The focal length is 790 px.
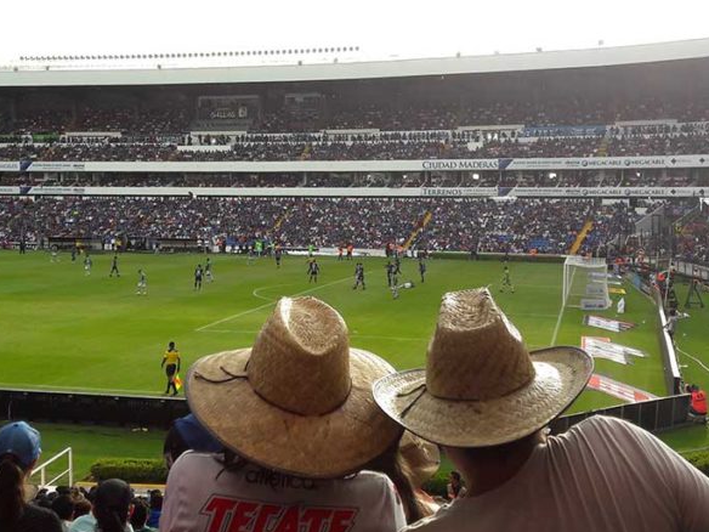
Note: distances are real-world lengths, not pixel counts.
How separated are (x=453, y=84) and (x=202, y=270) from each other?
138 feet

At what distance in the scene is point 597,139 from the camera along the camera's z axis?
6941 cm

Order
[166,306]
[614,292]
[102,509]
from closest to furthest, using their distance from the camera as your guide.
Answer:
[102,509]
[166,306]
[614,292]

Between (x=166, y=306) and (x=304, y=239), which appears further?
(x=304, y=239)

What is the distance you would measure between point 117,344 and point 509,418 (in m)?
24.6

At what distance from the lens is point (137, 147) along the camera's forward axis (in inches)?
3069

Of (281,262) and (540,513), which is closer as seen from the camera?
(540,513)

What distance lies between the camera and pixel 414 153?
72.9m

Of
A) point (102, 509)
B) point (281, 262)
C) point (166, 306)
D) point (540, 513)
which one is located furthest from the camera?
point (281, 262)

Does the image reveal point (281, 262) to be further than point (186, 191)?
No

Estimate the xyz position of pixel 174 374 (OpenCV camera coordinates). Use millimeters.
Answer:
(-4415, 2657, 19254)

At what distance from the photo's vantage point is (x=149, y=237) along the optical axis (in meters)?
66.5

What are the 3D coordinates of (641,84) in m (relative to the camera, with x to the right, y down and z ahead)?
(26.16, -16.57, 73.48)

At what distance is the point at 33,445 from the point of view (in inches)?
197

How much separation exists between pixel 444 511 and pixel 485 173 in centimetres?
7057

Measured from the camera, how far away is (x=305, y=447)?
2501 millimetres

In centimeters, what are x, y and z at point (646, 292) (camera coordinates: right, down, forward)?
(1476, 132, 4079)

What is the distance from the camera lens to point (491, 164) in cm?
6868

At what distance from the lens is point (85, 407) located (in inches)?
683

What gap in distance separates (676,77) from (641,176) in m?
11.7

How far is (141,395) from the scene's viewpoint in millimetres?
17769

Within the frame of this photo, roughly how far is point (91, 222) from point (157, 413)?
56538mm

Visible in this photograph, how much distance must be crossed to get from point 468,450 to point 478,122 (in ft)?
252
